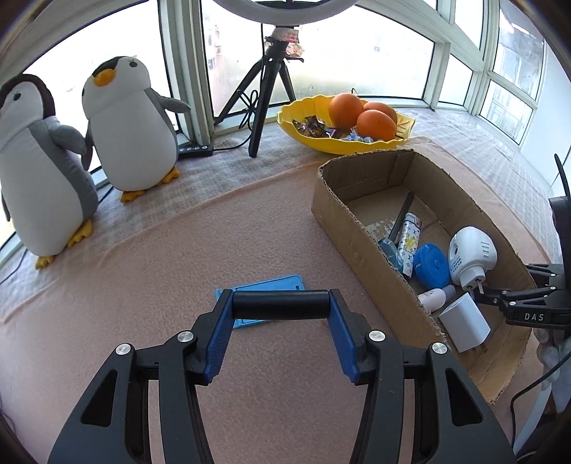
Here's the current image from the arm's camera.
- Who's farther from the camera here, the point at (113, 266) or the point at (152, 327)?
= point at (113, 266)
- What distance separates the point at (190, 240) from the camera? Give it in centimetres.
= 22.6
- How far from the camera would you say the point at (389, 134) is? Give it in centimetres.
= 31.1
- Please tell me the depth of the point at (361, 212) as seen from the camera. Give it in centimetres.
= 24.2
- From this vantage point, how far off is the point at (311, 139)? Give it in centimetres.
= 27.5
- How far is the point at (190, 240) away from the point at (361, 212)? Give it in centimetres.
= 19.5
